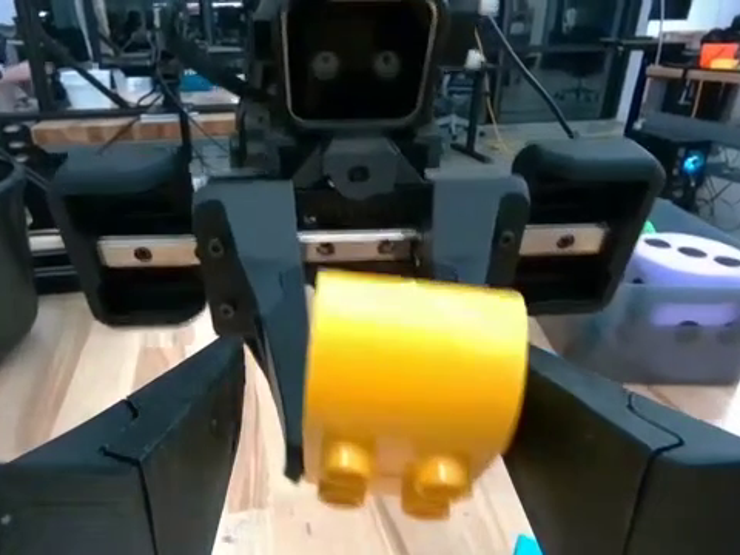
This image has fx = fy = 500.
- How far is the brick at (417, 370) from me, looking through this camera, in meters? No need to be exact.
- 0.08 meters
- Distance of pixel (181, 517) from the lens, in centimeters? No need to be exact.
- 7 centimeters
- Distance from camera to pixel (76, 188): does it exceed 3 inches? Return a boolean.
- true
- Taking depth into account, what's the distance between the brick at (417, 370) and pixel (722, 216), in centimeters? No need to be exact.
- 361 centimeters
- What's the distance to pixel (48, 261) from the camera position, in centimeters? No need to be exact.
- 47 centimeters
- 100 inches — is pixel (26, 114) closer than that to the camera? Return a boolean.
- true
